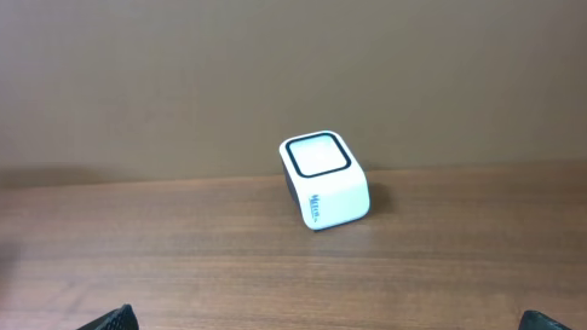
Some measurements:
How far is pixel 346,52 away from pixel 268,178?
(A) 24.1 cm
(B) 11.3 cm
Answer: A
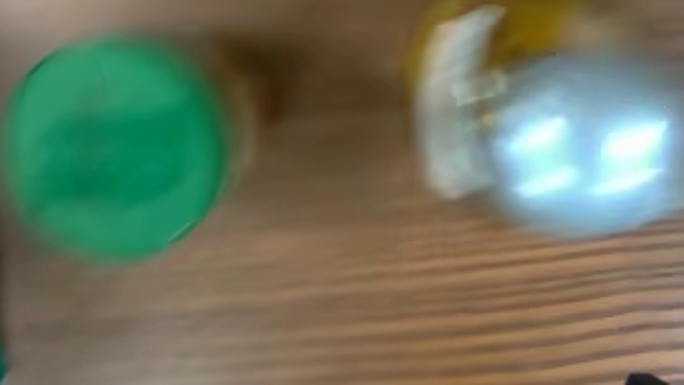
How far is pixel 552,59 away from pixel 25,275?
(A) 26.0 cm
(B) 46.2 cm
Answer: A
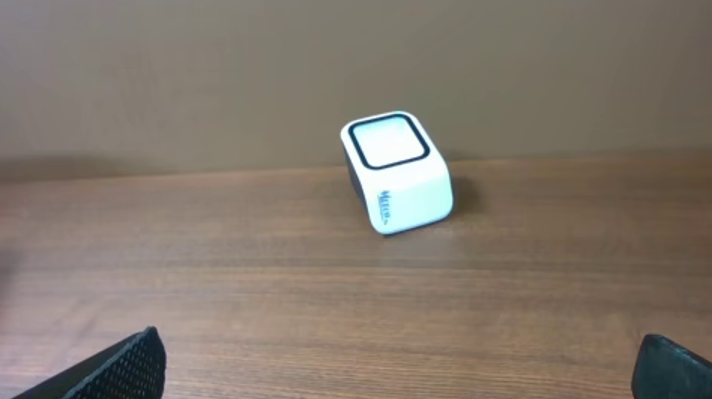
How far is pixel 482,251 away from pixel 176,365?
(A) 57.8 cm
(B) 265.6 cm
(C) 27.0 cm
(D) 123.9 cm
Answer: C
